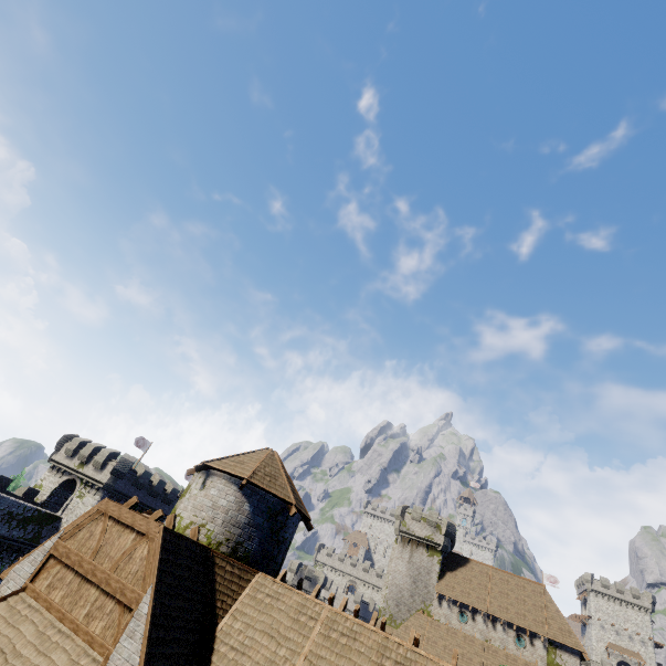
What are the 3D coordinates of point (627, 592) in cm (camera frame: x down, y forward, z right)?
(5456, 7265, 6089)

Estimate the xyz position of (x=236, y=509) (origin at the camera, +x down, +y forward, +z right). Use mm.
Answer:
(7544, 14559, -4033)

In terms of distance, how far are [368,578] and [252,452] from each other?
7629cm

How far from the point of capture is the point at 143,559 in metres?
10.6

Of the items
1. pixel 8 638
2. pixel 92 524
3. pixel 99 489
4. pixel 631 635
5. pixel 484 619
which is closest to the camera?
pixel 8 638

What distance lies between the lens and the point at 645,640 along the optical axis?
67908 millimetres

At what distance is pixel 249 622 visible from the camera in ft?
38.7

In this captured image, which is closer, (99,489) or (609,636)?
(99,489)

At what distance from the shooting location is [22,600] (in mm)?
10576

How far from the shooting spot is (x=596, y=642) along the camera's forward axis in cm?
6936

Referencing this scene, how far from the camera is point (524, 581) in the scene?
4411 centimetres

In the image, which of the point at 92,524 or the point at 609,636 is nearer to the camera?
the point at 92,524

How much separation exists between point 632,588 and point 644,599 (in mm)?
2372

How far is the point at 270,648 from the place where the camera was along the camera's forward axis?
1104cm

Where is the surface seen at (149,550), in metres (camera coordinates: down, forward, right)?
(6.84, 10.71, -5.67)

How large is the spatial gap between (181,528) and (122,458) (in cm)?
2590

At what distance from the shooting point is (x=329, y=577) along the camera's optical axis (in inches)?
3082

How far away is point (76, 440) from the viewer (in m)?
38.3

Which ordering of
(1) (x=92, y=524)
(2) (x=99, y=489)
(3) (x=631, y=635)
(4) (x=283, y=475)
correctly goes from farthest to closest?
(3) (x=631, y=635) → (2) (x=99, y=489) → (4) (x=283, y=475) → (1) (x=92, y=524)

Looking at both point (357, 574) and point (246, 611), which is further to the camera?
point (357, 574)

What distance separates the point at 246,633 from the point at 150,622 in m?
3.64

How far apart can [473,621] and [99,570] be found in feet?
153

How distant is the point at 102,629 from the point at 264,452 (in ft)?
30.1
